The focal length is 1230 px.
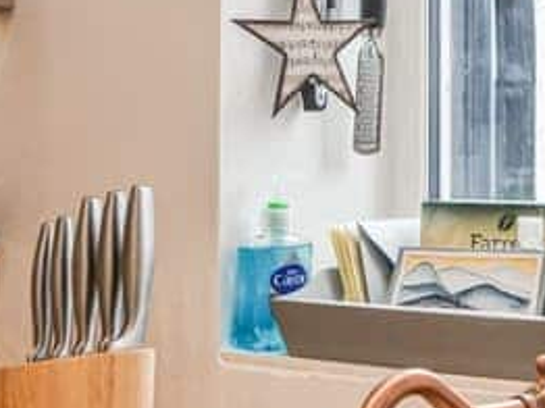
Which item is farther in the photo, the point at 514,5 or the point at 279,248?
the point at 514,5

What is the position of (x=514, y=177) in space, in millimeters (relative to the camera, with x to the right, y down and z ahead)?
(301, -32, 1531)

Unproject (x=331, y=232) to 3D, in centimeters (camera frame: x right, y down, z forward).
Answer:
(6, 3, 134)

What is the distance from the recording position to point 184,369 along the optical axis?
1.30 m

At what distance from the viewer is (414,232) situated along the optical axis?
1.39 meters

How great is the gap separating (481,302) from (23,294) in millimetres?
529

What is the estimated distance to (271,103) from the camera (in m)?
1.35

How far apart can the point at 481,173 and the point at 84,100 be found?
1.68ft

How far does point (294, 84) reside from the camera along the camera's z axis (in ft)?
4.41

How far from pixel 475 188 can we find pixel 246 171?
0.37 meters

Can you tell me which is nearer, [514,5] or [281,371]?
[281,371]

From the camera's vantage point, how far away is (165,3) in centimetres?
130

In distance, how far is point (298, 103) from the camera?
1390 mm

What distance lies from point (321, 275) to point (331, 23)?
0.28 meters

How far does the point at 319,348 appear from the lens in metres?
1.24

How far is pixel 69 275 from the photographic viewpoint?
3.77 ft

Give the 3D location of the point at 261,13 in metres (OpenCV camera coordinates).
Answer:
(-0.01, -0.21, 1.34)

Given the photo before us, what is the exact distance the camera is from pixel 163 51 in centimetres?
130

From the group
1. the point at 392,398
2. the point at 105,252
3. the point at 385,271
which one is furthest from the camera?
the point at 385,271

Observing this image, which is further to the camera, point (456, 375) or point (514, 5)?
point (514, 5)

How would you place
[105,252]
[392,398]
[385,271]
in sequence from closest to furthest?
1. [392,398]
2. [105,252]
3. [385,271]

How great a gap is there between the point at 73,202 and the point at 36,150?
0.08m

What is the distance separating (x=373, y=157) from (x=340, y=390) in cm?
42
